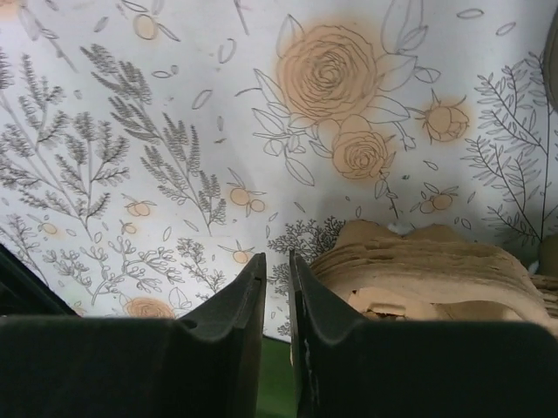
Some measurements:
I want to know how far the surface at (x=389, y=305) is from the surface at (x=201, y=224).
=> 12.0 cm.
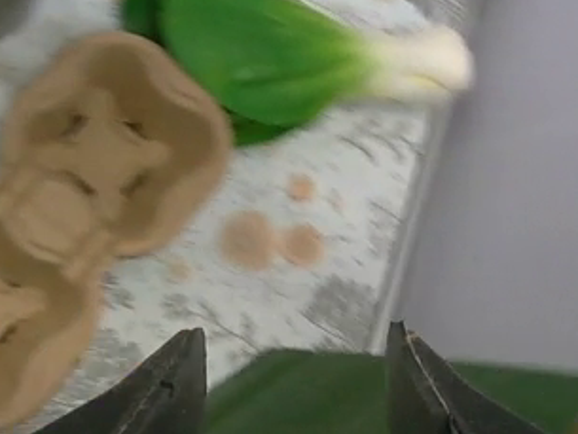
I want to know how far the surface at (x=444, y=35) is from the surface at (x=283, y=8).
=> 13.9 cm.
